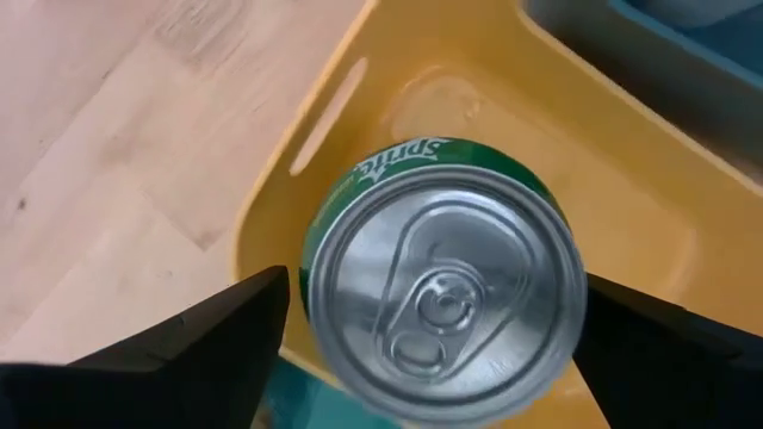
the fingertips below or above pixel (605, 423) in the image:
Above
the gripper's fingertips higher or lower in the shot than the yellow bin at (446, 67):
Lower
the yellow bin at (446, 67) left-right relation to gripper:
Right
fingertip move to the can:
0.2 cm to the right, then 1.7 cm up, then 2.5 cm back
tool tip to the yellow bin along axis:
10.5 cm
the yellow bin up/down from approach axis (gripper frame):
6.0 cm up
